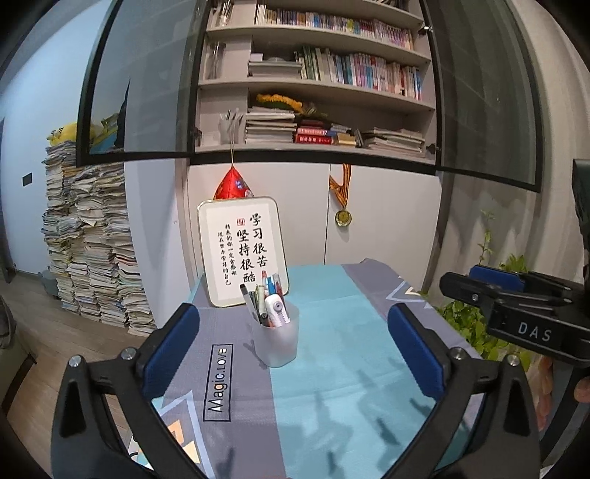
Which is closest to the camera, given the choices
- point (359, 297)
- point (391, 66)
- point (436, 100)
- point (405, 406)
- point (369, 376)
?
point (405, 406)

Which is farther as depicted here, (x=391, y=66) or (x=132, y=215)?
(x=391, y=66)

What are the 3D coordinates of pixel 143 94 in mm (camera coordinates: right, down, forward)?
(-498, -477, 497)

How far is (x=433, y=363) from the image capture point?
6.5cm

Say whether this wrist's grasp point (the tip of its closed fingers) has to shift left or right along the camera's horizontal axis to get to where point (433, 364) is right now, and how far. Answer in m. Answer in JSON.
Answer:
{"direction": "right", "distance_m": 0.052}

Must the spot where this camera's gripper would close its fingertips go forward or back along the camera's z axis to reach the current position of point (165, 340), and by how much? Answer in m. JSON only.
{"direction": "back", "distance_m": 0.055}

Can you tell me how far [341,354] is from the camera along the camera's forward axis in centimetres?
35.7

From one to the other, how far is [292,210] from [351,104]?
2.036 feet

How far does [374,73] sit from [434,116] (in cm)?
33.6

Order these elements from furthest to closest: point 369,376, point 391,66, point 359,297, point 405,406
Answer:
1. point 391,66
2. point 359,297
3. point 369,376
4. point 405,406

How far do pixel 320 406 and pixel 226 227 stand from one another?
404 mm

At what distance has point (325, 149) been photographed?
2.517ft

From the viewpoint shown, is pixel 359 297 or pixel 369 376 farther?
pixel 359 297

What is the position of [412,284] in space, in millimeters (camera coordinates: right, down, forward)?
(575, 218, 999)

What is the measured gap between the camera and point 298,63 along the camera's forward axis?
0.661 metres

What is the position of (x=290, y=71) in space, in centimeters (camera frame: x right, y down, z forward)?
(-2.3, -63.7, 68.0)

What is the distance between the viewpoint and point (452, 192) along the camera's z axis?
0.854 m

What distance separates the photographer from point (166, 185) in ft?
2.193

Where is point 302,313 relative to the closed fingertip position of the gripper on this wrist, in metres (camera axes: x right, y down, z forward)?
(0.014, 0.121, 0.339)

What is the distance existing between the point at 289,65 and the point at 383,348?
0.916 metres

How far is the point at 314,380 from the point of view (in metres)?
0.302

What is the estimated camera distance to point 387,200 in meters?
0.839

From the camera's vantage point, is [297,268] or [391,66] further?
[391,66]

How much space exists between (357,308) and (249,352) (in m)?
0.259

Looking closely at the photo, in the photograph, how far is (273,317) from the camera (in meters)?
0.318

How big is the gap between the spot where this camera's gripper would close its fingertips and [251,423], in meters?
0.234

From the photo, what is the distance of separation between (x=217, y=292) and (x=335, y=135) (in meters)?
0.657
